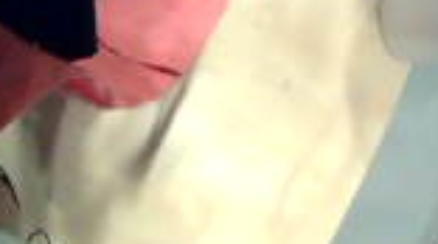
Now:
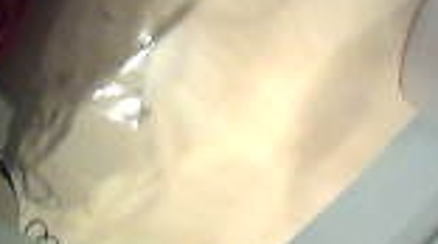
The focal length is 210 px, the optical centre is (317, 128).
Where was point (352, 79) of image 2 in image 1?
[361, 55]
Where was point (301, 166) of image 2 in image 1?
[355, 108]
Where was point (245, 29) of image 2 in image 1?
[315, 45]
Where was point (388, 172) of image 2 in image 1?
[422, 131]
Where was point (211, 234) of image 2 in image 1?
[320, 160]
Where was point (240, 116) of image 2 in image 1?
[322, 81]
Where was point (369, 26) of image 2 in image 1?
[359, 28]
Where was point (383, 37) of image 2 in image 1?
[367, 30]
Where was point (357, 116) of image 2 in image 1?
[372, 74]
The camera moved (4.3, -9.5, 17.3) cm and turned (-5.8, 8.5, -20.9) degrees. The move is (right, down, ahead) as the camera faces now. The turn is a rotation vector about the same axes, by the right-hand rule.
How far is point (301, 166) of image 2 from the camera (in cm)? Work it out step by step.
In image 1: (355, 108)
Lens distortion: small
With the camera's turn undone = (355, 108) rotated by (5.8, -8.5, 20.9) degrees = (333, 97)
Shift in y = 97 − 166 = -69 px
Pixels from centre = 97 − 128 = -31 px
Depth = (focal length × move down − pixels from centre × move ahead) / shift = (210 × (-9.5) − (-31) × 17.3) / (-69) = (-1995 − (-536.3)) / (-69) = -1458.7 / (-69) = 21.1 cm
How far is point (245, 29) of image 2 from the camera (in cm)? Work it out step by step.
In image 1: (315, 45)
Lens distortion: too large to triangulate
Depth by eye ≈ 10.6 cm
